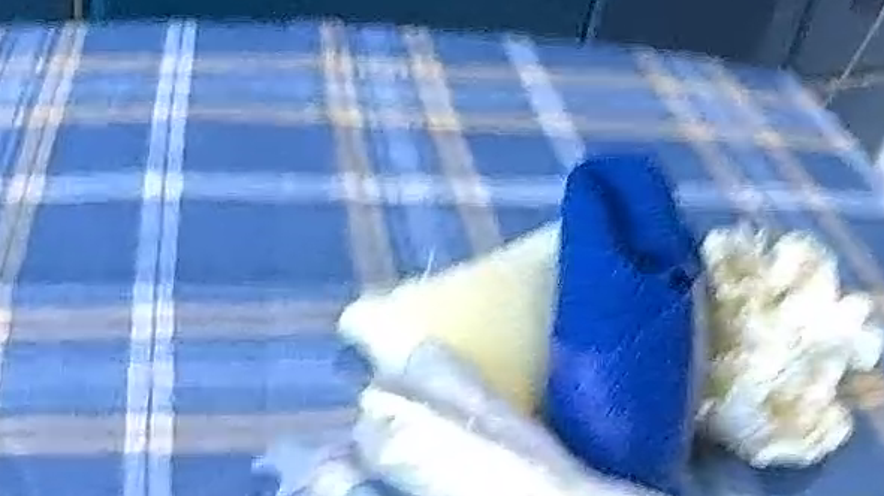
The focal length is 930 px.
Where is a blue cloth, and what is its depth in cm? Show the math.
Position in the image: (621, 381)
Opposite edges: (553, 313), (699, 327)
Apparent size = √((699 - 553)² + (327 - 313)²) = 147 px
Physical size ≈ 3.4 cm
Depth = focal length · physical size / apparent size = 930 · 3.4 / 147 = 21.5 cm
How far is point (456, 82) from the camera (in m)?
0.378
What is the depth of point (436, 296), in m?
0.239
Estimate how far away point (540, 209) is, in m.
0.320
